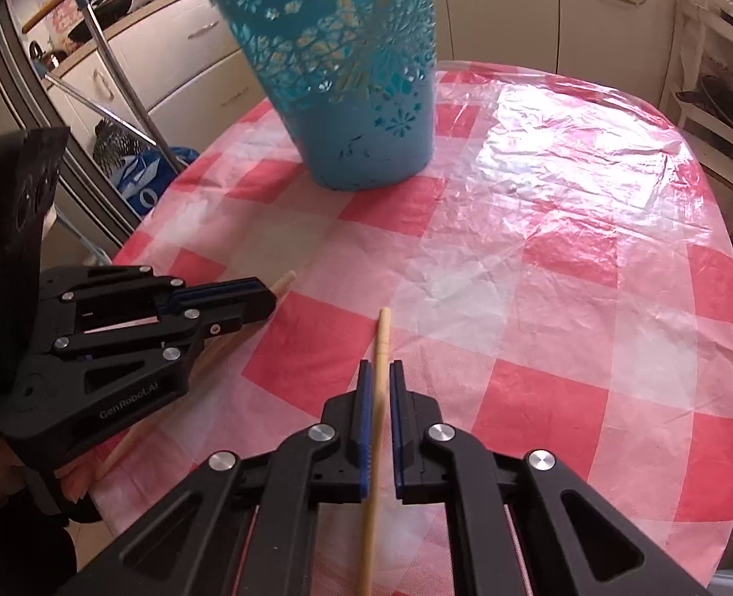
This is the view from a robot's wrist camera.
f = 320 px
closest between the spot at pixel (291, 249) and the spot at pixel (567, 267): The spot at pixel (567, 267)
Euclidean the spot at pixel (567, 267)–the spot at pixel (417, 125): 123 mm
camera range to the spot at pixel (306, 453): 71 mm
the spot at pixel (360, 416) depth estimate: 88 mm
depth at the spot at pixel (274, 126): 289 mm
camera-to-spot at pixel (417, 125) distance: 178 mm
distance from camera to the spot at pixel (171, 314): 129 mm
